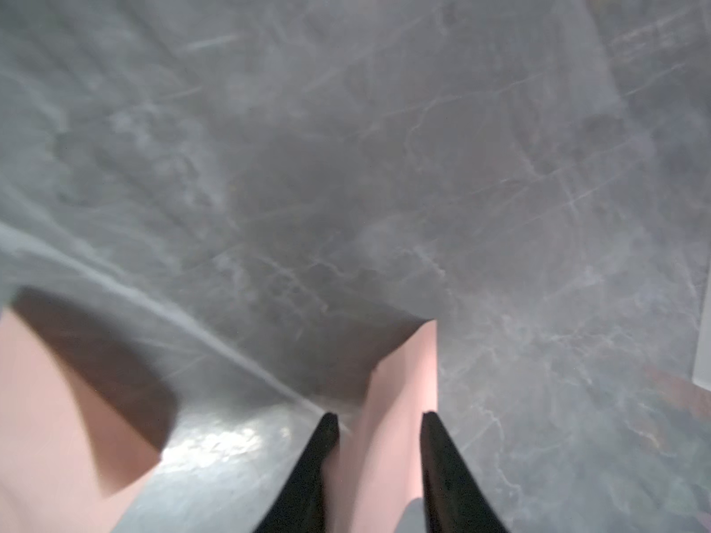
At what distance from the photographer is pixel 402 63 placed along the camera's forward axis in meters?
0.104

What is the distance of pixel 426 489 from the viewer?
89mm

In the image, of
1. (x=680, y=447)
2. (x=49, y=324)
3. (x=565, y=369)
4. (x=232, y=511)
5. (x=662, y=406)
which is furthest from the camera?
(x=680, y=447)

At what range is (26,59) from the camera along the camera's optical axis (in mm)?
74

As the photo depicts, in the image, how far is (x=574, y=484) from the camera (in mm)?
181

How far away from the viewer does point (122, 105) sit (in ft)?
0.266

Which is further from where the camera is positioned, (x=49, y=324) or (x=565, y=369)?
(x=565, y=369)

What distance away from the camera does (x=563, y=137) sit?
13.4cm

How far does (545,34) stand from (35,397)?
0.687 feet

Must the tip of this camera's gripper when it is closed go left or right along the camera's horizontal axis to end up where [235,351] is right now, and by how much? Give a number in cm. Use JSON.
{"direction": "left", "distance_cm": 4.4}

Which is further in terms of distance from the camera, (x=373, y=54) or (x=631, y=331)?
(x=631, y=331)

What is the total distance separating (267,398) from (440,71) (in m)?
0.127

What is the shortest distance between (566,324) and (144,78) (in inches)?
7.83

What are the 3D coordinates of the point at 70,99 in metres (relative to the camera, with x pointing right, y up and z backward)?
(-0.071, 0.039, -0.078)

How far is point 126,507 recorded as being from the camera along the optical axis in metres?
0.095

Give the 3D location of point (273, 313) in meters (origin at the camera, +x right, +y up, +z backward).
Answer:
(-0.027, -0.015, -0.102)

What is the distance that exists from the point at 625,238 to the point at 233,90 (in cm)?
20.4

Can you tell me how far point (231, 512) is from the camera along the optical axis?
109 millimetres

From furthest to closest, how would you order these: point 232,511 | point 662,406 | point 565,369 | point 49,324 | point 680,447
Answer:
point 680,447 > point 662,406 > point 565,369 > point 232,511 > point 49,324

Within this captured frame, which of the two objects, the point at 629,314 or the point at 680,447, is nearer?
the point at 629,314

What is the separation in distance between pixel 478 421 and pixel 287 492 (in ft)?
0.362

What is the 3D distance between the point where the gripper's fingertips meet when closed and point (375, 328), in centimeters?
3.4

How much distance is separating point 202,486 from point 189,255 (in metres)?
0.072

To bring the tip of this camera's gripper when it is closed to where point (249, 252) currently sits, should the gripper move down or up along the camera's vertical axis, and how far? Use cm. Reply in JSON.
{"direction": "up", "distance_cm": 5.3}

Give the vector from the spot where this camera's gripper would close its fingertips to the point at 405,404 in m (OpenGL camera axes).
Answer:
(0.014, 0.001, -0.016)

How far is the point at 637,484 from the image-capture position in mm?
209

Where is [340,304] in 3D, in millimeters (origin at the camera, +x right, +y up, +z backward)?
(-5, -13, -110)
